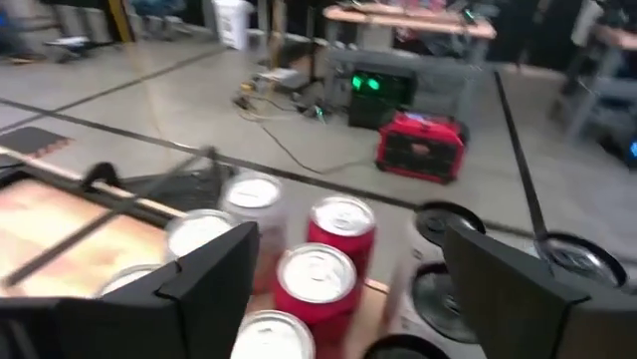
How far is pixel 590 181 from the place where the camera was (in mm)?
2209

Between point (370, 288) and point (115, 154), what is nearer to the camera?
point (370, 288)

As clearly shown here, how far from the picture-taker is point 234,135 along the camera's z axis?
2.54m

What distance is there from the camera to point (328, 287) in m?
0.23

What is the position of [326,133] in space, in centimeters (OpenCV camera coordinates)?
(3.7, -39.1, 267.0)

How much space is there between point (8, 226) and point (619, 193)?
2931mm

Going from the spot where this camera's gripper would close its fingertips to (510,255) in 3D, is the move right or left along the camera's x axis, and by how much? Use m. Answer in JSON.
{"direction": "right", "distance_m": 0.036}

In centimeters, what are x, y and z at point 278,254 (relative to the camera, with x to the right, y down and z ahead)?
(-4.7, 7.8, 34.1)

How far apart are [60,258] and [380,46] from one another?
2.79 m

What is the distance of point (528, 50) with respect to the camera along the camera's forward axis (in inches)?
149.09

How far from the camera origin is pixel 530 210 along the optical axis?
1.90m

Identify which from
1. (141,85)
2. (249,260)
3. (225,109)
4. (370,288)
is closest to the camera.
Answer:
(249,260)

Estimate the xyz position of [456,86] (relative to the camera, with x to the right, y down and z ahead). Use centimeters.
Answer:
(106.1, -74.7, 255.2)

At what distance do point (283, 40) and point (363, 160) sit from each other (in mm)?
1983

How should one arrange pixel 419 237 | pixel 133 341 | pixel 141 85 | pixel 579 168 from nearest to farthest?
pixel 133 341, pixel 419 237, pixel 579 168, pixel 141 85

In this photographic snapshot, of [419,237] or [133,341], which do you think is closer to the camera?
[133,341]

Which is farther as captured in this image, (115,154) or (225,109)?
(225,109)

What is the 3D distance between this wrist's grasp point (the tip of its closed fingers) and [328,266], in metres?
0.14

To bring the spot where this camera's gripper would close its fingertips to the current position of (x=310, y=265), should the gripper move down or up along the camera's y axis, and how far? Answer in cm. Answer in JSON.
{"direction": "down", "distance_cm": 4.5}

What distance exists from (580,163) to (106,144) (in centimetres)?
355.4

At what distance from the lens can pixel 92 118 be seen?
102.82 inches

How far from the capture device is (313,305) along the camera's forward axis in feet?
0.72

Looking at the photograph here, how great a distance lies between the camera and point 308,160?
229.2cm

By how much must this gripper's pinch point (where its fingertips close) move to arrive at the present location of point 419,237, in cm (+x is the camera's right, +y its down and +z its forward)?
(5.9, 2.2, 12.2)

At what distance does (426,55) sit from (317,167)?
4.515 ft

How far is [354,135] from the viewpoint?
2670 millimetres

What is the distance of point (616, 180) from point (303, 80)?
275.3 centimetres
